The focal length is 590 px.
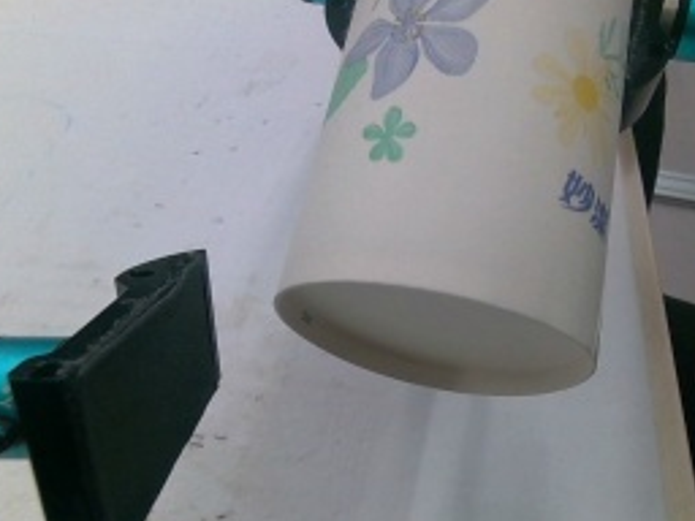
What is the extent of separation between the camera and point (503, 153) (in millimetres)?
92

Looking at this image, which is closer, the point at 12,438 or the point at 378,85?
the point at 12,438

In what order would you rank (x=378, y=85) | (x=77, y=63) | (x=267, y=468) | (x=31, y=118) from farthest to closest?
(x=77, y=63) → (x=31, y=118) → (x=267, y=468) → (x=378, y=85)

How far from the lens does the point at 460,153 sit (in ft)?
0.302

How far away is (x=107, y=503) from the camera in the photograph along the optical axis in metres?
0.073

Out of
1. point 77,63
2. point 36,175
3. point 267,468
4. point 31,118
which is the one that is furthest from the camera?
point 77,63

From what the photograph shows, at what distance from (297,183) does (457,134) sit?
214mm

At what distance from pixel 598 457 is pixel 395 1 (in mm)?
165

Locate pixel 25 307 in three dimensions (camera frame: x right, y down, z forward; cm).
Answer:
(-13.3, 2.0, 25.9)

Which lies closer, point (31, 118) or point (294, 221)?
point (294, 221)

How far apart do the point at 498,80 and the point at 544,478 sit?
5.83 inches

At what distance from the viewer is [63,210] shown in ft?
0.979

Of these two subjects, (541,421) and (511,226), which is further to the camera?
(541,421)

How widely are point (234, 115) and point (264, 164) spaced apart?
0.049 meters

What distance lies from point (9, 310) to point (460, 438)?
19.2 centimetres

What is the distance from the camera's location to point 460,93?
0.313ft

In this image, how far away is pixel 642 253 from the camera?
0.840 ft

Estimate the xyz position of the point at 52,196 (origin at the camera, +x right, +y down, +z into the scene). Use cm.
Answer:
(-14.4, -3.1, 30.6)

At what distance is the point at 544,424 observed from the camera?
205mm

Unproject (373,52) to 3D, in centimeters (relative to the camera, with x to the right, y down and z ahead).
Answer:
(0.5, -3.7, 10.6)

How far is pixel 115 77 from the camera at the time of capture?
380mm

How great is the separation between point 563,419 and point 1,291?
237 mm

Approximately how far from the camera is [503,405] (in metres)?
0.212
